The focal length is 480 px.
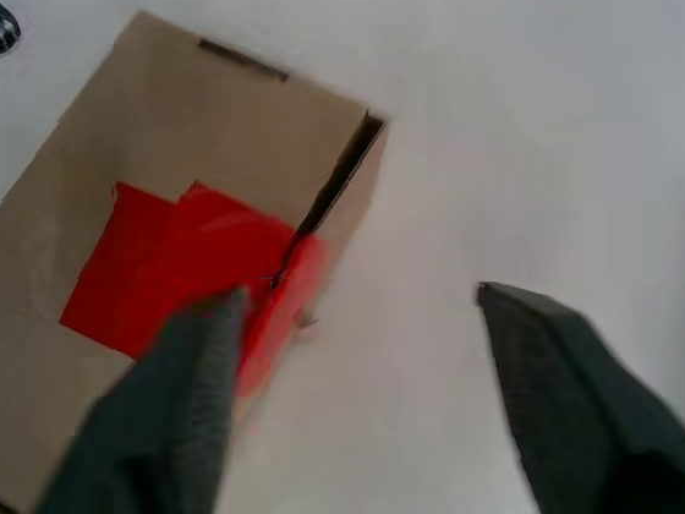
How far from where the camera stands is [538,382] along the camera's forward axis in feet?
0.25

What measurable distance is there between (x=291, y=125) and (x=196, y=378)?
84mm

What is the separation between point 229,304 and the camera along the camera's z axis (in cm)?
8.8

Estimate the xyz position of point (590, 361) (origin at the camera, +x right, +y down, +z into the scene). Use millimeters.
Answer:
(34, 15, 66)

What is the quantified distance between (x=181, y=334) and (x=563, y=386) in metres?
0.06

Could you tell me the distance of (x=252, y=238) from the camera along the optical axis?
0.410 ft

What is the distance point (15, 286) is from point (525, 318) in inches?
4.82

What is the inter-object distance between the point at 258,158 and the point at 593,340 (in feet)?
0.31

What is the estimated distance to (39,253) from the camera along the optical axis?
0.12m

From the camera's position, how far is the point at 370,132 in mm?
139

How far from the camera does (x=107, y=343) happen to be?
11.8 cm

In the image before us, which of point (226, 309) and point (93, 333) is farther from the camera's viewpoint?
point (93, 333)

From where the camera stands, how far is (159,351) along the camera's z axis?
0.07 m

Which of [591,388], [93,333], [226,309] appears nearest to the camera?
[591,388]

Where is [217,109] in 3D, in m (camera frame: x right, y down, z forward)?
(-0.035, -0.041, 0.135)

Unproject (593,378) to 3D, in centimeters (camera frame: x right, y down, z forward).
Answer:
(3.3, 1.6, 6.4)

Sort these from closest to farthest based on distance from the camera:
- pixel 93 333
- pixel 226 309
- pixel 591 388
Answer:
1. pixel 591 388
2. pixel 226 309
3. pixel 93 333

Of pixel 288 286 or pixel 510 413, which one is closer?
pixel 510 413

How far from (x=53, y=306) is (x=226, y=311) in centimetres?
6.4

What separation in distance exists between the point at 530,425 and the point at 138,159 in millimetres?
115

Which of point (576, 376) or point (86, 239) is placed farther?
point (86, 239)

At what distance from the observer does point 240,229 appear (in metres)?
0.13

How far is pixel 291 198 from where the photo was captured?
5.03 inches
